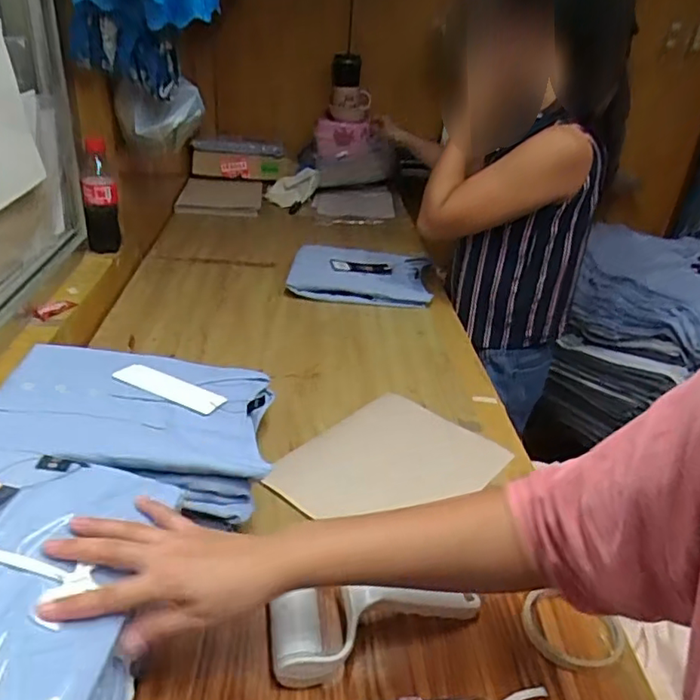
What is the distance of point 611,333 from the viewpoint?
5.010ft

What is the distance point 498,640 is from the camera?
0.532 metres

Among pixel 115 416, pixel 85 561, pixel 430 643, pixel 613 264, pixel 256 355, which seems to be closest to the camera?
pixel 85 561

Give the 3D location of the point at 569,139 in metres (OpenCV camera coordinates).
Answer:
(0.345, -0.332, 0.922)

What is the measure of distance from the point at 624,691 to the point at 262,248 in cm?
104.7

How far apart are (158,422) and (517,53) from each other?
0.905 metres

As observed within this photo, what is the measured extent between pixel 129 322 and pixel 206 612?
649 millimetres

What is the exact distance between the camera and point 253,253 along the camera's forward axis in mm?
1283

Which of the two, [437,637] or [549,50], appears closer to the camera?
[437,637]

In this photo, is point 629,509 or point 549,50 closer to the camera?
point 629,509

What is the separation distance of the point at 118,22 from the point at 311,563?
2.454ft

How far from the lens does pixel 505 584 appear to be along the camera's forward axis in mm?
441

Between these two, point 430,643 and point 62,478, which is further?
point 430,643

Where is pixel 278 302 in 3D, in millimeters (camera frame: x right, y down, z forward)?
(-139, -92, 1139)

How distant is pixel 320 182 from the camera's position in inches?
69.70

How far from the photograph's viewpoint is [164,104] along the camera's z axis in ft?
3.043

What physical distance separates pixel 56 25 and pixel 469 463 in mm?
833

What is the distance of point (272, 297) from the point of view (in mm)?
1154

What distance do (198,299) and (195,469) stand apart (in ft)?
1.930

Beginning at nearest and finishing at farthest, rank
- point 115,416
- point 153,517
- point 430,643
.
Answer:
point 153,517 → point 430,643 → point 115,416

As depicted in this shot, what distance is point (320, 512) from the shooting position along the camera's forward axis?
649 mm

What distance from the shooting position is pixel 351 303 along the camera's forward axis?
110.3 cm

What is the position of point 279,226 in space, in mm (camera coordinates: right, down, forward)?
(-171, -299, 1419)
